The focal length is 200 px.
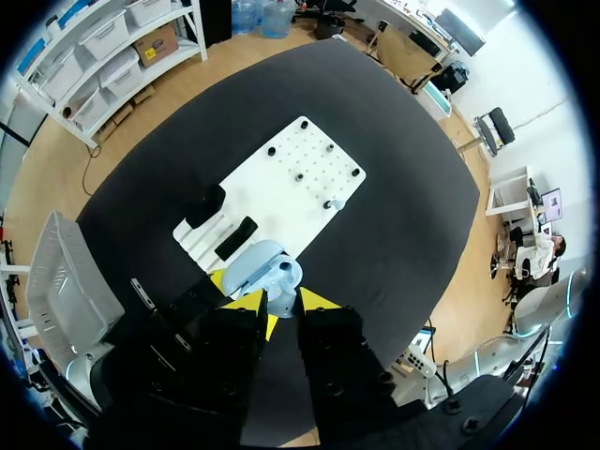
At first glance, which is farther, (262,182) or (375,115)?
(375,115)

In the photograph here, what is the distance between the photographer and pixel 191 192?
0.281 meters

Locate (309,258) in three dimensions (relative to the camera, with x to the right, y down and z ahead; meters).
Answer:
(0.032, 0.060, 0.294)

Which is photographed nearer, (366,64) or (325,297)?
(325,297)

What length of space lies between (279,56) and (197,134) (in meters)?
0.275

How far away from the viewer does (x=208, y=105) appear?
0.304 metres

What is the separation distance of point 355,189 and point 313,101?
19.2 cm

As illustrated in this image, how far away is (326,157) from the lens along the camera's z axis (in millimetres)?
317

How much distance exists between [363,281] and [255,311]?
10.53 inches

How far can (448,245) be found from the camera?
349 millimetres

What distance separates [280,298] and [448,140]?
2.053ft

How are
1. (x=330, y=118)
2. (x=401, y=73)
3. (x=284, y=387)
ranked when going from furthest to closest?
1. (x=401, y=73)
2. (x=330, y=118)
3. (x=284, y=387)

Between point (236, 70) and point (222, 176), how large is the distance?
1396 mm

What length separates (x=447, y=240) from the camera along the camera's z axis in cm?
35.0

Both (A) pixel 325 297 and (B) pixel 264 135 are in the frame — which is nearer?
(A) pixel 325 297

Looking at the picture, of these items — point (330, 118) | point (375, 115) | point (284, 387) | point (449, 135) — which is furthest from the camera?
point (449, 135)

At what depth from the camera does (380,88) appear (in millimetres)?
382

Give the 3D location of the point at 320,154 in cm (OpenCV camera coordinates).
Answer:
(5.3, -10.8, 31.6)

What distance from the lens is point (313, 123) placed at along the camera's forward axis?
0.330 meters

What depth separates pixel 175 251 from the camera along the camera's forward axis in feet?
0.868

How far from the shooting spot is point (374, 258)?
0.313 meters

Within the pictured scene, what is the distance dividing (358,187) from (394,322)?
26.6 cm

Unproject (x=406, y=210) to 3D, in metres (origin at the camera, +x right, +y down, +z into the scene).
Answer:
(0.229, -0.016, 0.337)
